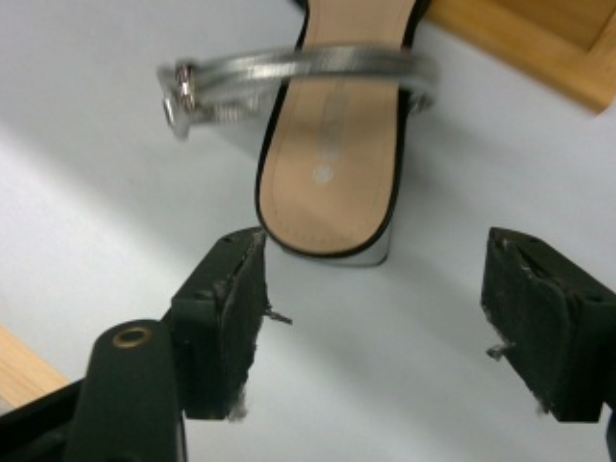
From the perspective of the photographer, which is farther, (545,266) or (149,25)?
(149,25)

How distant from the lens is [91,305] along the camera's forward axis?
0.210 meters

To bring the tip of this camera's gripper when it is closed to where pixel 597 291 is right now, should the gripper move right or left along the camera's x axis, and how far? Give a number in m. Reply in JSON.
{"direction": "right", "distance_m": 0.033}

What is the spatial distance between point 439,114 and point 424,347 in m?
0.114

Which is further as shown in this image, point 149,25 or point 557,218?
point 149,25

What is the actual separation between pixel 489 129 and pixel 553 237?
60mm

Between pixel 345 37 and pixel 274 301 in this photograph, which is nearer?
pixel 345 37

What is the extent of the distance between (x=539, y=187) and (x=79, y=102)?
0.241 m

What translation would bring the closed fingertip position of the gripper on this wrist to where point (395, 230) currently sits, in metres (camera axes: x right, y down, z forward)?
(0.025, -0.007, 0.087)

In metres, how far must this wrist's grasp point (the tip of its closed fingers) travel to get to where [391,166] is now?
0.053

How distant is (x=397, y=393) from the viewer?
7.26 inches

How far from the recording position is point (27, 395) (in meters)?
0.205

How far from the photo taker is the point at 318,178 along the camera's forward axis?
0.155 m

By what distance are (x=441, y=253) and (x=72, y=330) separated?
0.592 feet

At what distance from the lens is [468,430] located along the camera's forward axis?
17.8 centimetres

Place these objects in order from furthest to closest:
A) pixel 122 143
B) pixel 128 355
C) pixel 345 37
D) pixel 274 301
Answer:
pixel 122 143, pixel 274 301, pixel 345 37, pixel 128 355

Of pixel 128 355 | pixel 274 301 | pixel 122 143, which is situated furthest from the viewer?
pixel 122 143

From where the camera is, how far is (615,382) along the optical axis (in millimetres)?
66

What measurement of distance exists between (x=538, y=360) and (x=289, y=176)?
0.344 feet

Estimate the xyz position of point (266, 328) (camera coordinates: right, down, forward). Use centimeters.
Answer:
(-1.9, 4.5, 19.7)

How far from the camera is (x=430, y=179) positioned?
0.200m

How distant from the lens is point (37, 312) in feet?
0.697

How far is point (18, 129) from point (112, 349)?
8.71 inches

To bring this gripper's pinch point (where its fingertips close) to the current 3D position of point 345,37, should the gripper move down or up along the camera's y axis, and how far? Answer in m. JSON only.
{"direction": "up", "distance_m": 0.087}

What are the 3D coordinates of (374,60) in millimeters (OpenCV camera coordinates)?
(24, -60, 146)

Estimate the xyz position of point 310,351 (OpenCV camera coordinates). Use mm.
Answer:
(2, 55, 193)

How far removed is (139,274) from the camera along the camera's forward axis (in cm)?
20.9
